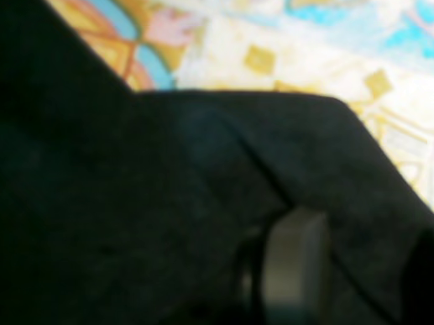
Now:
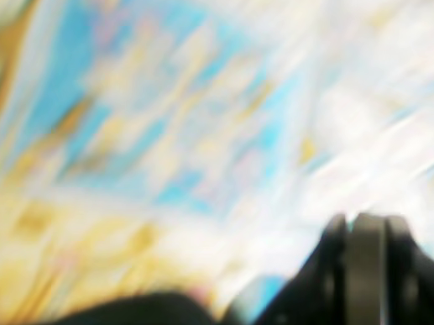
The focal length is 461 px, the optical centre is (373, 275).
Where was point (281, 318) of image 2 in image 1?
on the gripper
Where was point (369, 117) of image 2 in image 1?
out of view
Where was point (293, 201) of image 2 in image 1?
out of view
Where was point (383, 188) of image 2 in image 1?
out of view
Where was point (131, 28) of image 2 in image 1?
out of view
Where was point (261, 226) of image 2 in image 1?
out of view
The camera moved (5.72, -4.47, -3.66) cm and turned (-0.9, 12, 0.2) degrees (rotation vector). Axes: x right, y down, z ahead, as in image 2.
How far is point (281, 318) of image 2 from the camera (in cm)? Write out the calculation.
In image 1: it moves with the camera, so can't triangulate
Depth by eye ~ 8.5 cm
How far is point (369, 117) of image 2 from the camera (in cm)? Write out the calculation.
In image 1: out of view, so can't triangulate
Depth by eye ~ 21.5 cm
